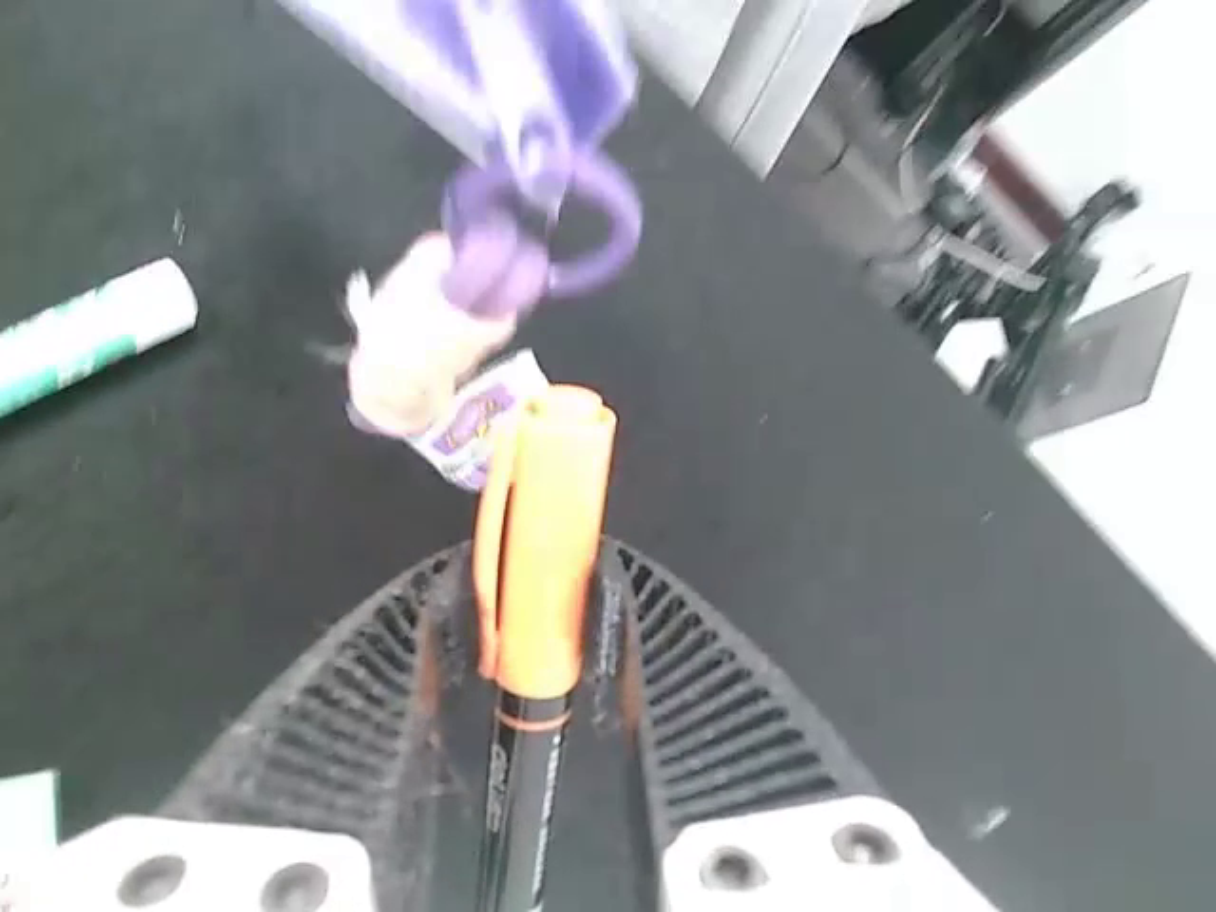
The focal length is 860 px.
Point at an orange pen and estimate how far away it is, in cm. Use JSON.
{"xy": [546, 570], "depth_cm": 11.8}
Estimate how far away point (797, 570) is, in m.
0.366
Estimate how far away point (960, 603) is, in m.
0.394
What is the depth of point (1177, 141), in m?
1.345
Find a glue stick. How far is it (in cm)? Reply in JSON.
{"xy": [141, 308], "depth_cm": 29.2}
